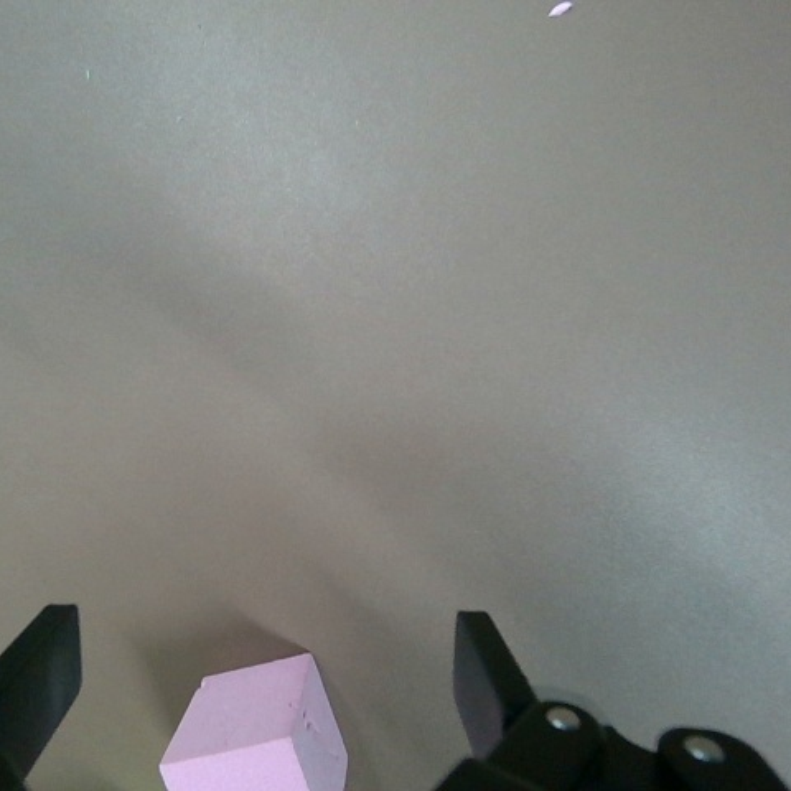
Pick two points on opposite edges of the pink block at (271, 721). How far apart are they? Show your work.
Real size ≈ 7.7 cm
Endpoints: (180, 721), (336, 721)
Apparent size = 336 − 180 = 156 px
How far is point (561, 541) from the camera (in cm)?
29.5
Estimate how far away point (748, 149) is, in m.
0.261
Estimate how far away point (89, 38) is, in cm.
29.1
